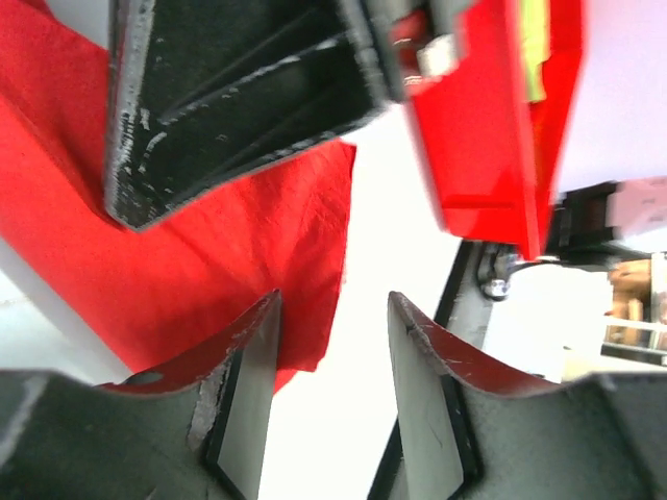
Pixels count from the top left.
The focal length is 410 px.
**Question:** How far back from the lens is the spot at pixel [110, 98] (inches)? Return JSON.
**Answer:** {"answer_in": 3.7}

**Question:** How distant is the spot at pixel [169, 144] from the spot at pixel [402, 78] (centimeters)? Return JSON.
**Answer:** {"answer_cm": 6.1}

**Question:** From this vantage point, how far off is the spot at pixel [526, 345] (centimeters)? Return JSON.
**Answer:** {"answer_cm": 73.8}

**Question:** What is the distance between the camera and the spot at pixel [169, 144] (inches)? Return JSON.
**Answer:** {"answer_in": 4.1}

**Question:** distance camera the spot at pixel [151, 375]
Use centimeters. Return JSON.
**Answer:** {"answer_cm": 7.6}

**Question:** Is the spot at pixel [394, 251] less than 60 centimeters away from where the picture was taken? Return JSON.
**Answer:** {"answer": true}

